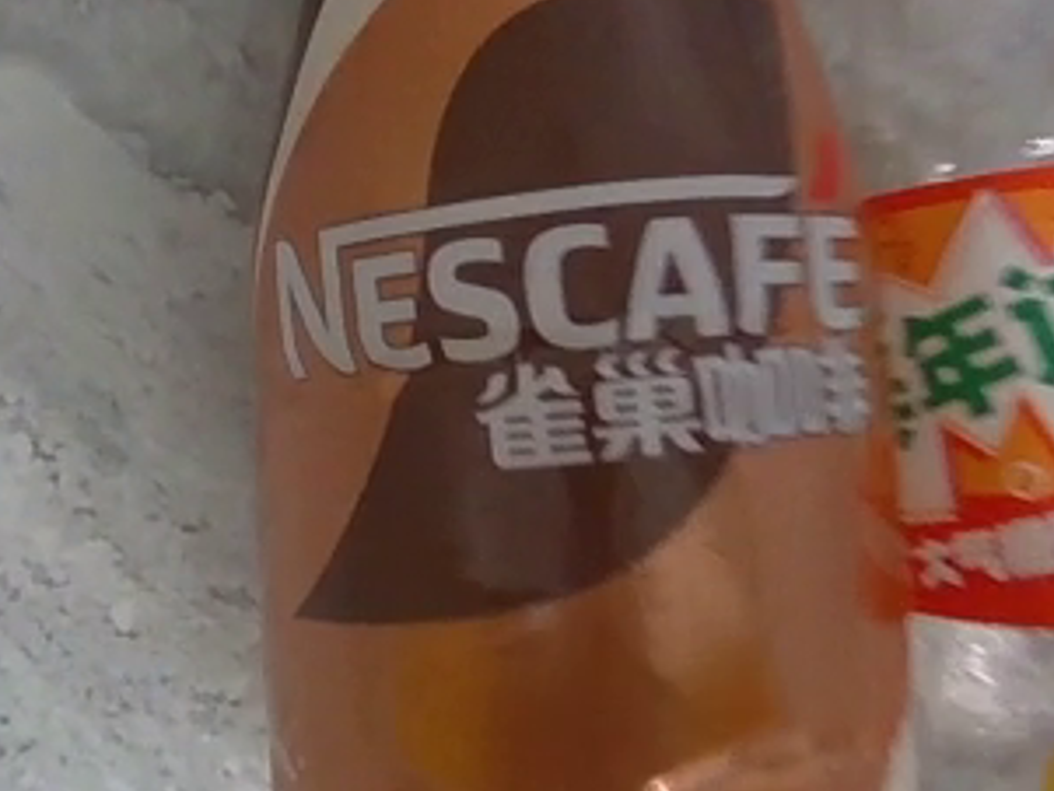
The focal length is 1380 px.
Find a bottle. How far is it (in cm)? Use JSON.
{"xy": [593, 757], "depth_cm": 10.0}
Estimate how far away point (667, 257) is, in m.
0.104
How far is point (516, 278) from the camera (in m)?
0.104
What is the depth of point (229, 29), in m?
0.151
